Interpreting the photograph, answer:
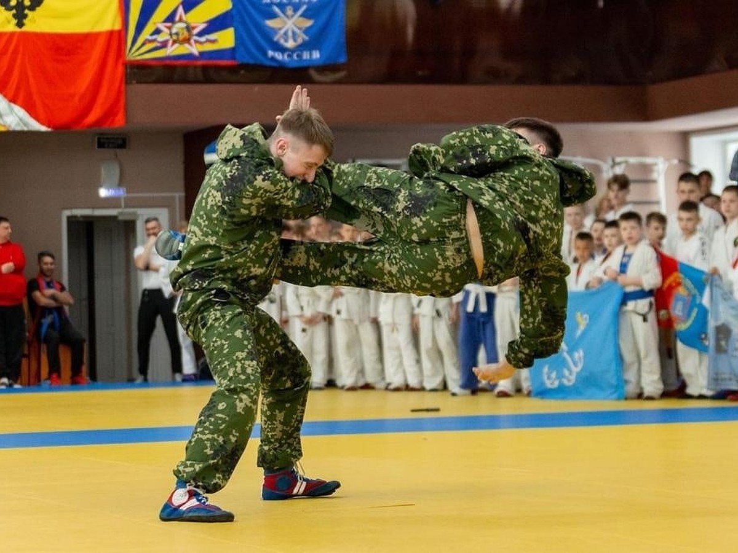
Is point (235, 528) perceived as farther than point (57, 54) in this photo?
No

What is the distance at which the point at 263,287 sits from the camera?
4.94m

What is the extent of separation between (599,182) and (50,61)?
25.8ft

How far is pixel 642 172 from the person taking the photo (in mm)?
18531

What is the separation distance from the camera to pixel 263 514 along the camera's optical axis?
4801mm

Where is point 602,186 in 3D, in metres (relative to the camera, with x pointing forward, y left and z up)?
(18.42, -3.34, 1.29)

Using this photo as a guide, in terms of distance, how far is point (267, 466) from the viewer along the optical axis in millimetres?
5281

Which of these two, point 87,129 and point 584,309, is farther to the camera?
point 87,129

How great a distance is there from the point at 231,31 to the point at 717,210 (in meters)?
6.39

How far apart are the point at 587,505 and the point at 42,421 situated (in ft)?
20.2

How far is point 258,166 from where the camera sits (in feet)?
15.3

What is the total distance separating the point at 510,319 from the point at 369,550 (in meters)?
7.89

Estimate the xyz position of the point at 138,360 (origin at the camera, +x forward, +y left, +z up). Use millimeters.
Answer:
(18031, 3239, -1186)

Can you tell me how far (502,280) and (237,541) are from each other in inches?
57.6

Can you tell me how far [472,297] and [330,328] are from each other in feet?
10.1

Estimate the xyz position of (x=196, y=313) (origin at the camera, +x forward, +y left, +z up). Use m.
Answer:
(4.80, 0.64, -0.14)

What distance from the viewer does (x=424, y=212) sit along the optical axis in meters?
4.68

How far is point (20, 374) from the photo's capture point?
1603 centimetres

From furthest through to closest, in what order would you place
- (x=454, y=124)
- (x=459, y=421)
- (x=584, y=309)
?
(x=454, y=124) > (x=584, y=309) > (x=459, y=421)

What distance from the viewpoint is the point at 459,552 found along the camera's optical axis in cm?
391

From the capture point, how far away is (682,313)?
10.8 metres

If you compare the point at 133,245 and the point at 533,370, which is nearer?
the point at 533,370

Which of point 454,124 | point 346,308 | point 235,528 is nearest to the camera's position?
point 235,528
